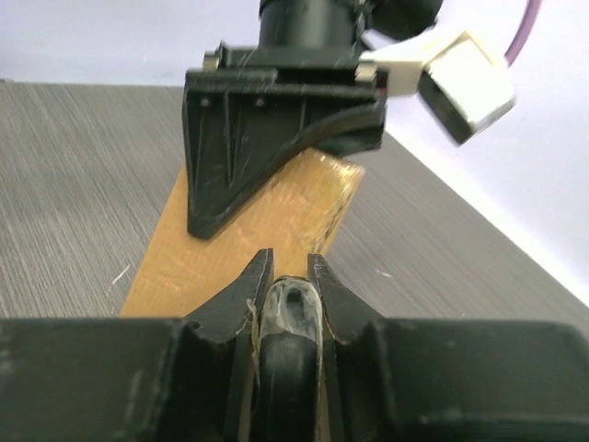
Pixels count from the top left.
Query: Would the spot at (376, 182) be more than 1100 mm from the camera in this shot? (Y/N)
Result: N
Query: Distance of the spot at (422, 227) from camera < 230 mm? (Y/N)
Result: N
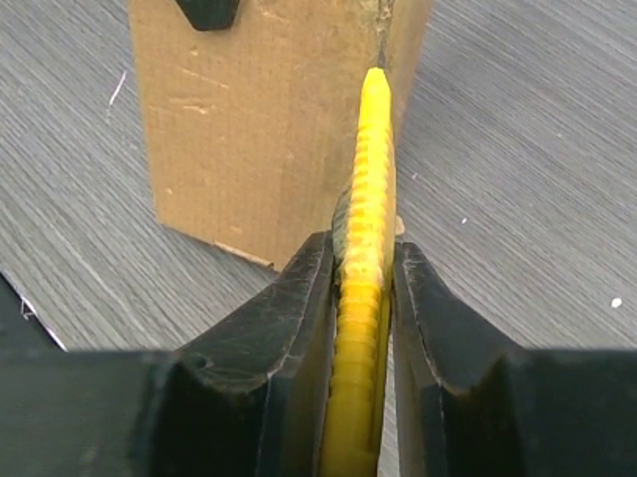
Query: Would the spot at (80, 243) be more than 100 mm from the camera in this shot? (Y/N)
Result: Y
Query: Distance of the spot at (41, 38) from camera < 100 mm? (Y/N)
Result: N
